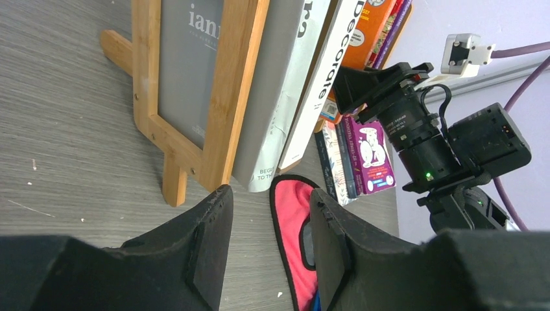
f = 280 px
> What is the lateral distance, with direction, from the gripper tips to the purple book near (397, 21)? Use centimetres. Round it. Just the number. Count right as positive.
18
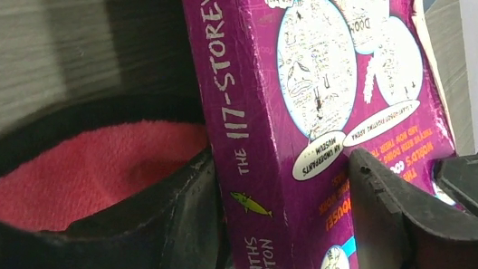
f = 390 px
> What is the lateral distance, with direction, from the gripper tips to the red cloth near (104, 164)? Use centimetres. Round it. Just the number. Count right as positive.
-6
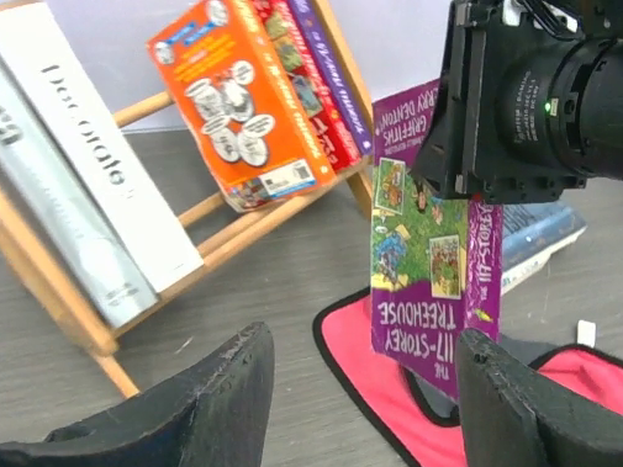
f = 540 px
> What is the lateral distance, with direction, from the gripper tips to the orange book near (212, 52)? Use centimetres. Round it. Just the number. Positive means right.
-15
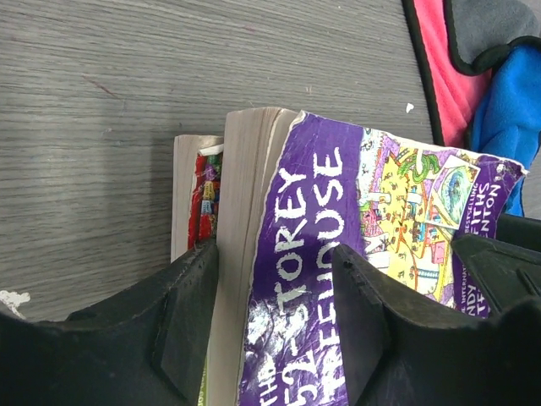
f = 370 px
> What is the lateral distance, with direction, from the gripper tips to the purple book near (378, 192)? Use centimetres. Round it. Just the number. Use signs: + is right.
5
